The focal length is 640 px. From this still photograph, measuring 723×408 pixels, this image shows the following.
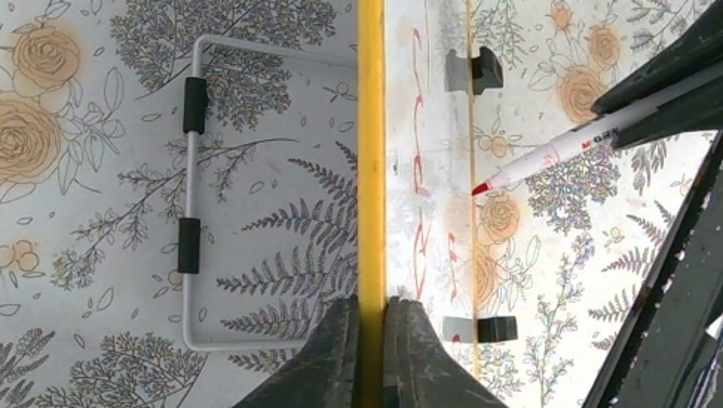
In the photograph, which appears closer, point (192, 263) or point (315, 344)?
point (315, 344)

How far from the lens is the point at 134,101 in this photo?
0.31 meters

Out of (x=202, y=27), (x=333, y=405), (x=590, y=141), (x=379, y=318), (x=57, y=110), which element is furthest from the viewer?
(x=202, y=27)

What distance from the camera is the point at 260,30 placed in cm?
33.4

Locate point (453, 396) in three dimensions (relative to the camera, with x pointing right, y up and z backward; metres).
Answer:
(0.013, -0.026, -0.085)

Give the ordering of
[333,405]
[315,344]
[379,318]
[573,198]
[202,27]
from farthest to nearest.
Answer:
[573,198] → [202,27] → [379,318] → [315,344] → [333,405]

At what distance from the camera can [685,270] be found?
0.43 metres

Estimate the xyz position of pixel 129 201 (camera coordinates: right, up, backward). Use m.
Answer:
(-0.106, 0.001, -0.300)

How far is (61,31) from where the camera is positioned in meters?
0.30

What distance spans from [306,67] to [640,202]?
0.24 meters

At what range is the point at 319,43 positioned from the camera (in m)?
0.34

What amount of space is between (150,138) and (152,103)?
0.67 inches

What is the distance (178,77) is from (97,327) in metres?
0.12

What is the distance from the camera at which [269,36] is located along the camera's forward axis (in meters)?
0.34

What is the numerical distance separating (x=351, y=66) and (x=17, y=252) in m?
0.19

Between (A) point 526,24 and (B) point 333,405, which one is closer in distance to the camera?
(B) point 333,405

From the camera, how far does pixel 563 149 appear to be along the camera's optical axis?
241 mm

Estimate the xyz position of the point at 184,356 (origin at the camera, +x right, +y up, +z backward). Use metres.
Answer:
(-0.082, -0.072, -0.300)

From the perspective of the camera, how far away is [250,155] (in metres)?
0.32

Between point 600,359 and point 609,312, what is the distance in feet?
0.10

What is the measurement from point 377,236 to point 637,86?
0.14 m

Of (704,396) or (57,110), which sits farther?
(704,396)

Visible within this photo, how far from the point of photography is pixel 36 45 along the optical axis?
0.29 metres
